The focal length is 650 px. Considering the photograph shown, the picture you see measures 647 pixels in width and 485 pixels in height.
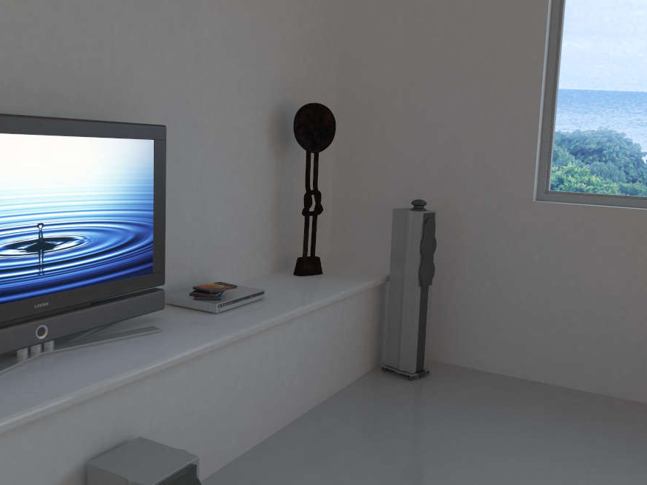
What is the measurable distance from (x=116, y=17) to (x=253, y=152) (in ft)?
4.16

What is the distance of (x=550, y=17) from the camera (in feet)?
13.6

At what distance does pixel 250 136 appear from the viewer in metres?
3.98

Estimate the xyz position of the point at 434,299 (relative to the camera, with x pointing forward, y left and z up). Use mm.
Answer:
(4649, -796, -405)

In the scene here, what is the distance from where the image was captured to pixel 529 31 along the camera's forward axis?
4.13m

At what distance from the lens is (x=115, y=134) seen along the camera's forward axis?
273 centimetres

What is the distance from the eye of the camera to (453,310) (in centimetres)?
459

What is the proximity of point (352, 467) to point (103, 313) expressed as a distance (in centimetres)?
135

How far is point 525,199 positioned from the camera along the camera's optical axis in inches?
168

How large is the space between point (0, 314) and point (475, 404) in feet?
8.86

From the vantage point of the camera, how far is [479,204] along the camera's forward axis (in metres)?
4.41

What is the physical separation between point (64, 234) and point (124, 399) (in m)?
0.69

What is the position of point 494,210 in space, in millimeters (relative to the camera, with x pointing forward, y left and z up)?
(4368, -1155, 215)

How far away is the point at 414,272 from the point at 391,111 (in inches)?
48.1

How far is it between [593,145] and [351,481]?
103 inches

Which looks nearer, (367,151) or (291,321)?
(291,321)

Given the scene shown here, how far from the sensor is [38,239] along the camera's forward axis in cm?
246

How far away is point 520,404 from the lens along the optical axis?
12.9 ft

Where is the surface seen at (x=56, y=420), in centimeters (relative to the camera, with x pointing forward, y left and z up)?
(219, 89, -59)

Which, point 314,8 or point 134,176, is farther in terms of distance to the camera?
point 314,8

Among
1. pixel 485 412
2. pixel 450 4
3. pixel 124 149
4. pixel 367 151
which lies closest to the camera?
pixel 124 149

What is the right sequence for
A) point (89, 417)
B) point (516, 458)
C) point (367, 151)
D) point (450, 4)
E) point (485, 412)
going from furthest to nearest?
1. point (367, 151)
2. point (450, 4)
3. point (485, 412)
4. point (516, 458)
5. point (89, 417)
